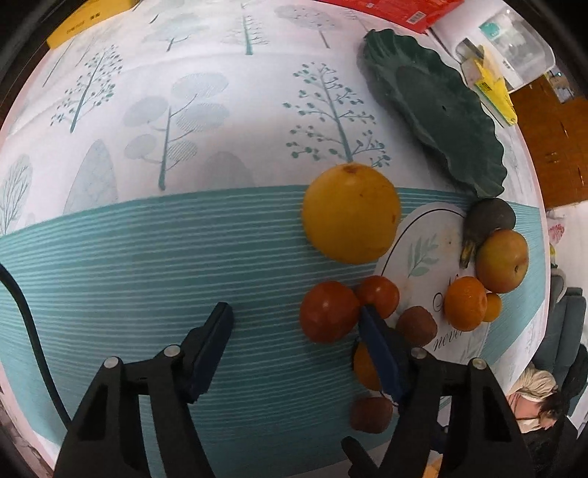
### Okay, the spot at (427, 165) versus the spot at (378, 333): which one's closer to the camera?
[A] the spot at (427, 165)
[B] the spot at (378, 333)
B

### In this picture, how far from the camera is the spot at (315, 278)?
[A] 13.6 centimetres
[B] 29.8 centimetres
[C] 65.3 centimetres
A

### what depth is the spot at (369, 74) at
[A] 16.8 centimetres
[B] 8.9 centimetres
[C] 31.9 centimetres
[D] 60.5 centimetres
A

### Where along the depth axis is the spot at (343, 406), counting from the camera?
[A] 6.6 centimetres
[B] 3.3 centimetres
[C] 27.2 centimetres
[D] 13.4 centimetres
D

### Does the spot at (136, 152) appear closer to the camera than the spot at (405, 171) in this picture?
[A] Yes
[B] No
A

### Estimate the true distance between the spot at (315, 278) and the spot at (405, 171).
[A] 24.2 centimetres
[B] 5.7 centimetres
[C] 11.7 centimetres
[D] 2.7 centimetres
C

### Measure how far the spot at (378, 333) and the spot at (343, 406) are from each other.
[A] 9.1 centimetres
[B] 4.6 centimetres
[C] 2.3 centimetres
A

